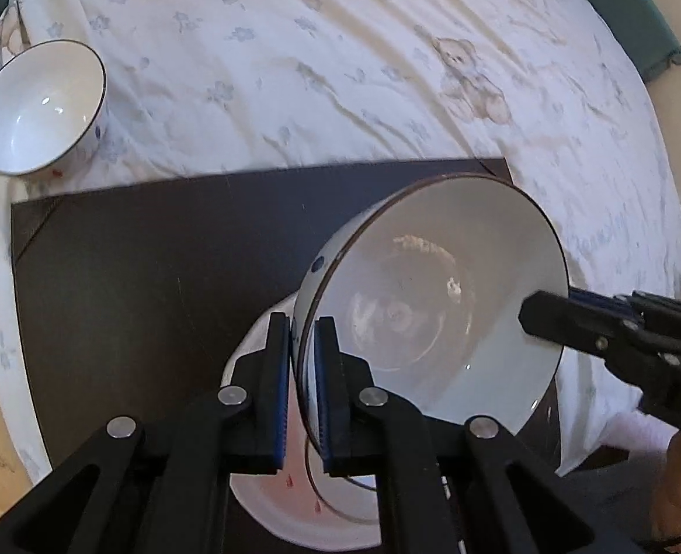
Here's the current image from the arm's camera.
> i need the depth for point (221, 73)
I need it in m. Reply in plain English.
Estimated at 0.260 m.
> If you measured straight from point (517, 214) to point (278, 272) with a ruler, what would you get in m? Reply in plain English.
I'd say 0.174 m.
> In this picture, how far from the camera is point (472, 298) in m? Reply in plain English.
Somewhere near 0.154 m.
> Compare point (517, 214) with point (278, 272): which one is closer to the camera? Reply in plain English.
Point (517, 214), it seems.
